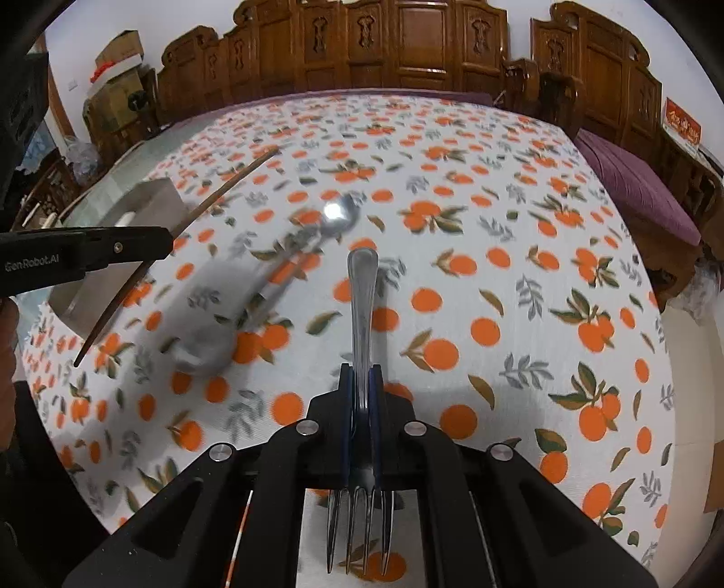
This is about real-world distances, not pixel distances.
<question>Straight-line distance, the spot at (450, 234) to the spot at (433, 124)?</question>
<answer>Looks like 27.9cm.</answer>
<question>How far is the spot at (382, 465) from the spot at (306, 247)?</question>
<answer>About 18.9cm apart.</answer>
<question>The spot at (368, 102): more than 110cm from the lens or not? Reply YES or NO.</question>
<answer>NO.</answer>
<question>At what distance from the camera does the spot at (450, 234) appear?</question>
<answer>Maybe 22.0cm.</answer>
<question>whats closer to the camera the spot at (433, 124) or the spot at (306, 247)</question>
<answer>It's the spot at (306, 247).</answer>
